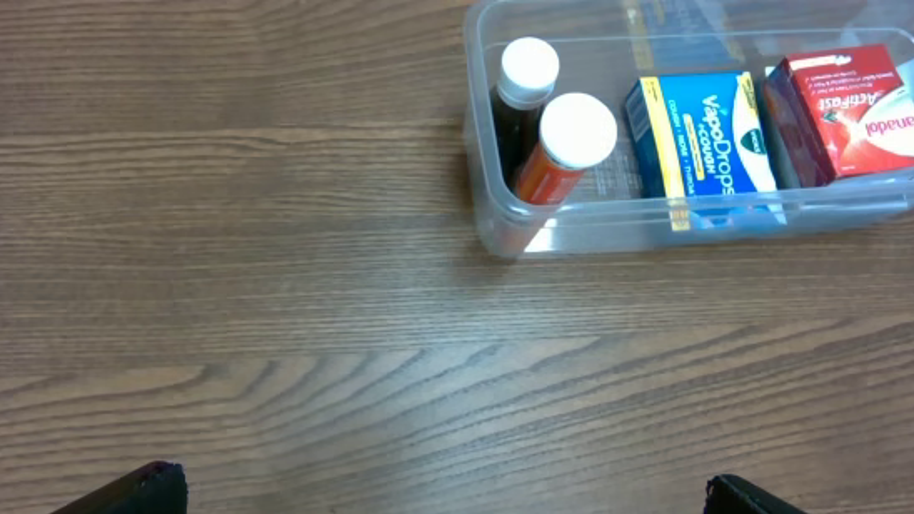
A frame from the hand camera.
(1) Is the white ribbed cap at pixel (531,59) too wide to be grasped by fingers that can open only to 1 centimetre? Return JSON.
Solution: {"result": true}
(2) Could you work out how the white ribbed cap at pixel (531,59) must move to reach the container at pixel (624,40), in terms of the camera's left/right, up/down and forward/back? (Unit: cm) Roughly is fine. Positive means right and down and forward. Return JSON.
Solution: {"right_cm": 7, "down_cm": -4, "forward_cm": 7}
